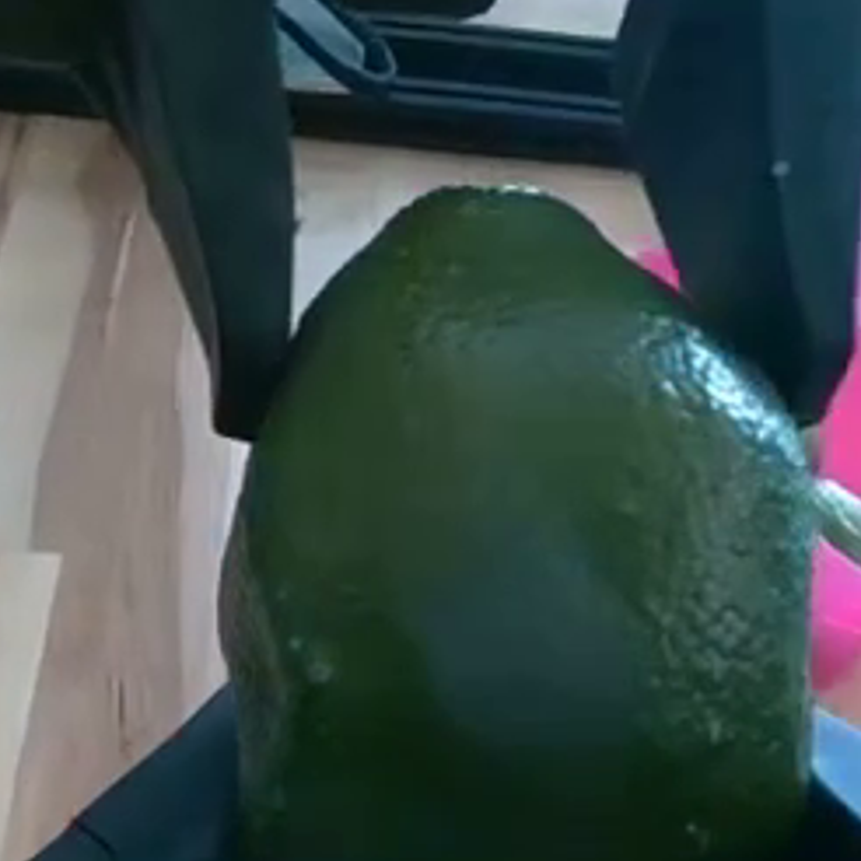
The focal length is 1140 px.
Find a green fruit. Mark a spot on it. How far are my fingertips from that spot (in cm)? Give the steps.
Where the fingertips would meet: at (530, 733), depth ≈ 10.9 cm
Green fruit: at (519, 568), depth ≈ 7.5 cm
Ahead = object depth − fingertip depth = 7.5 − 10.9 = -3.4 cm
Right of the fingertips ≈ -0.4 cm
Down from the fingertips ≈ -1.7 cm
Distance = √(ahead² + right² + down²) = √((-3.4)² + (-0.4)² + (-1.7)²) = 3.8 cm
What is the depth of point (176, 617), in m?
0.312
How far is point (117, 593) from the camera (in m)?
0.315
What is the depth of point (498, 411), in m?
0.076
